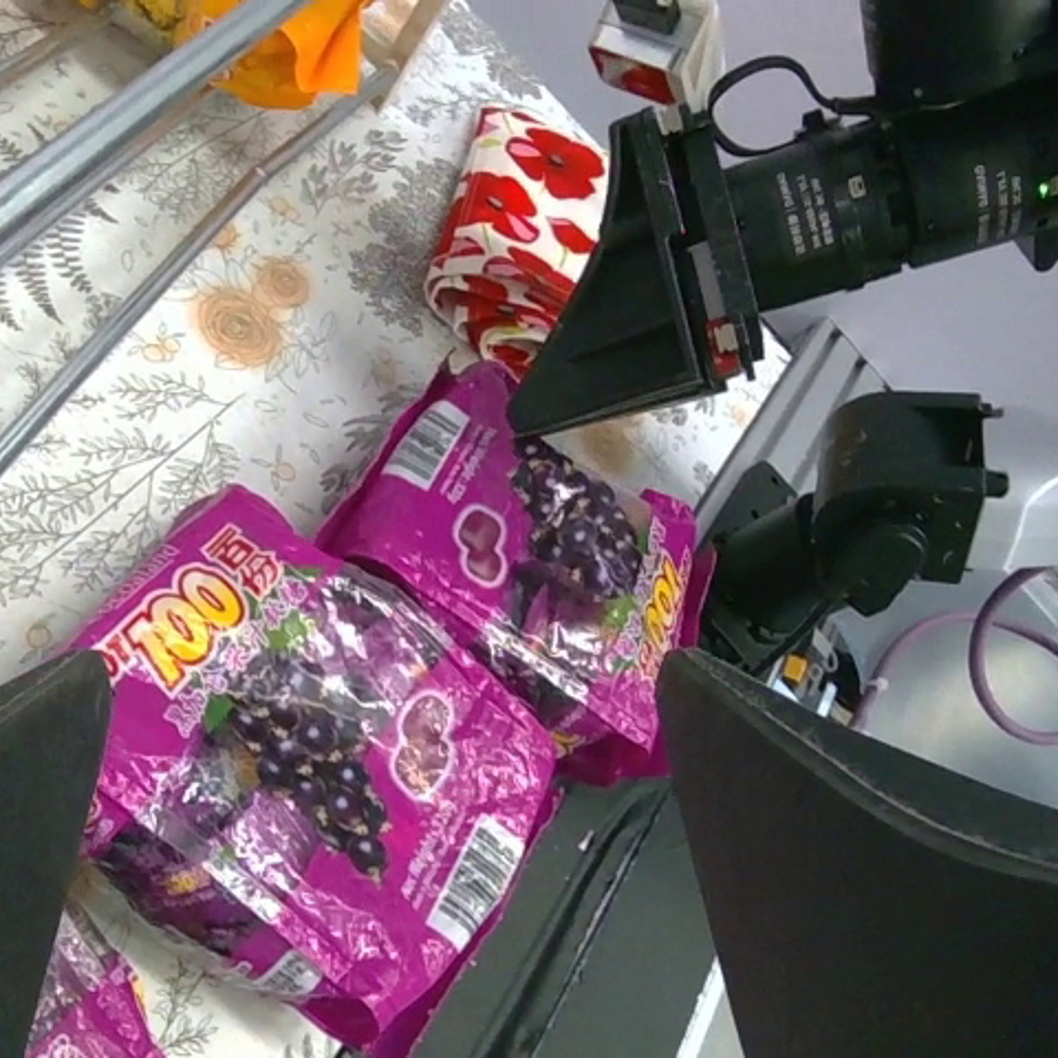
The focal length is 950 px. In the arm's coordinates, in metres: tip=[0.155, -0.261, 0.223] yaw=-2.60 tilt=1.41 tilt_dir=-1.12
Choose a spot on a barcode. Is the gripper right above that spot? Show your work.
Barcode: pixel (490, 858)
Going straight down, the gripper lands at: (131, 840)
Gap right in the picture ~ 0.122 m
Gap up in the picture ~ 0.007 m
Picture right, in the arm's axes = (cos(yaw), sin(yaw)) = (cos(-2.60), sin(-2.60)) = (-0.857, -0.516)
Picture up, in the arm's axes = (-sin(yaw), cos(yaw)) = (0.516, -0.857)
Move = gap right * picture right + gap up * picture up = 0.122 * (-0.857, -0.516) + 0.007 * (0.516, -0.857) = (-0.101, -0.069) m
Goal = tip + move = (0.155, -0.261) + (-0.101, -0.069) = (0.054, -0.330) m
Distance to move = sqrt((-0.101)**2 + (-0.069)**2) = 0.122 m
Lined up (within 0.02 m)? 0.122 >= 0.02, so no
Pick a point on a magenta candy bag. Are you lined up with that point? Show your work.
Magenta candy bag: pixel (329, 772)
Going straight down, the gripper lands at: (131, 840)
Gap right in the picture ~ 0.061 m
Gap up in the picture ~ 0.028 m
Picture right, in the arm's axes = (cos(yaw), sin(yaw)) = (cos(-2.60), sin(-2.60)) = (-0.857, -0.516)
Picture up, in the arm's axes = (-sin(yaw), cos(yaw)) = (0.516, -0.857)
Move = gap right * picture right + gap up * picture up = 0.061 * (-0.857, -0.516) + 0.028 * (0.516, -0.857) = (-0.038, -0.055) m
Goal = tip + move = (0.155, -0.261) + (-0.038, -0.055) = (0.117, -0.316) m
Distance to move = sqrt((-0.038)**2 + (-0.055)**2) = 0.067 m
Lined up (within 0.02 m)? 0.067 >= 0.02, so no
